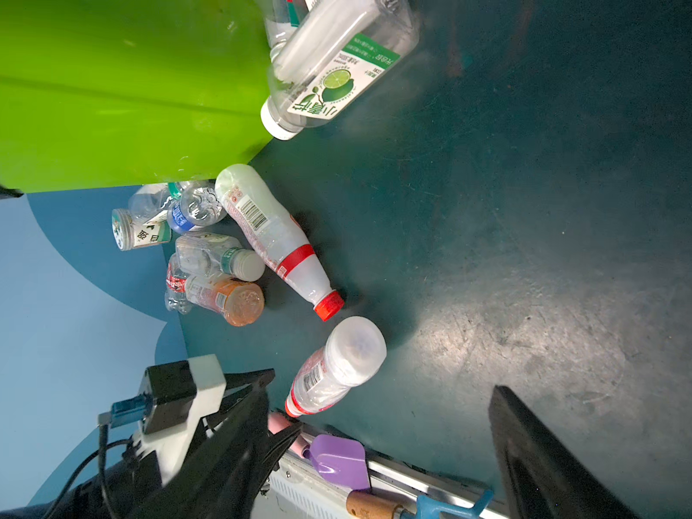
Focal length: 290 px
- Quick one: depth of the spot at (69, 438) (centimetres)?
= 67.8
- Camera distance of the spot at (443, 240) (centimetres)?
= 23.4
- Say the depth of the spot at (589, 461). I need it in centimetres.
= 19.3
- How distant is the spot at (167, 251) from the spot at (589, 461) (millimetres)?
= 824
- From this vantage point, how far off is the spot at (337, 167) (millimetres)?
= 301
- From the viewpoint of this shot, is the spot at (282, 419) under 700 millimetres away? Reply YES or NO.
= YES
